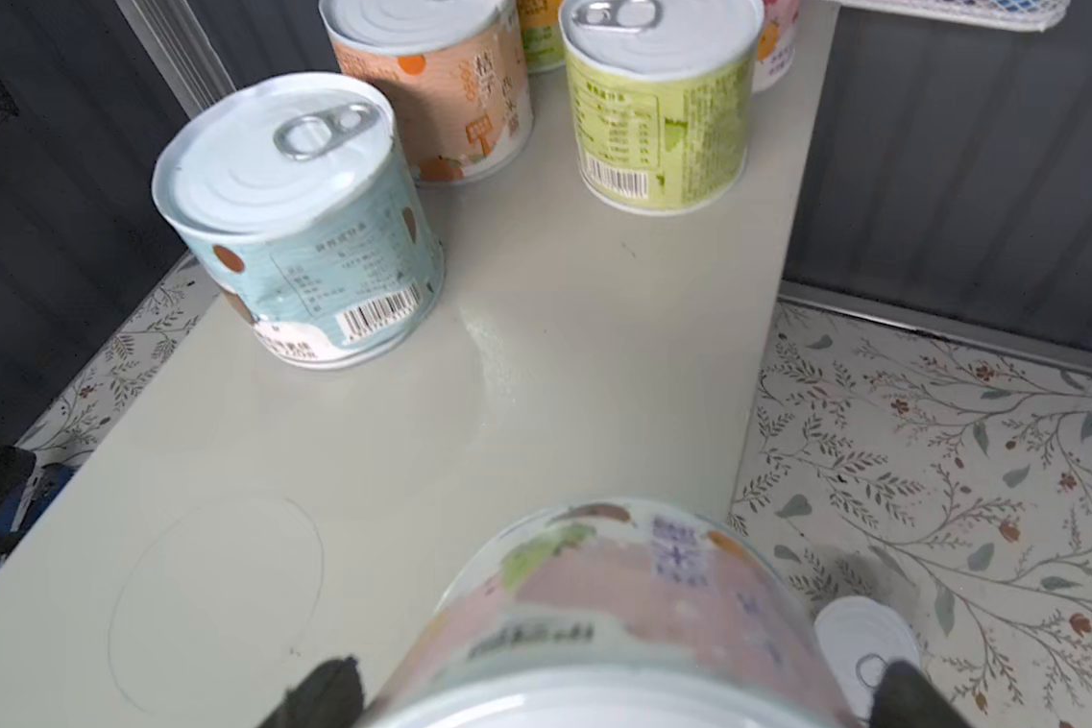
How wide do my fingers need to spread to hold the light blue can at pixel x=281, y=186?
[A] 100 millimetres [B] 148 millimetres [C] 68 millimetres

C

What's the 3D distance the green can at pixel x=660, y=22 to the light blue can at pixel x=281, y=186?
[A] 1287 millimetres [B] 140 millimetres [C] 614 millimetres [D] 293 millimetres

B

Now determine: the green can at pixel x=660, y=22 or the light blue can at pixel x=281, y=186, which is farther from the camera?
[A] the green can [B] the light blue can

A

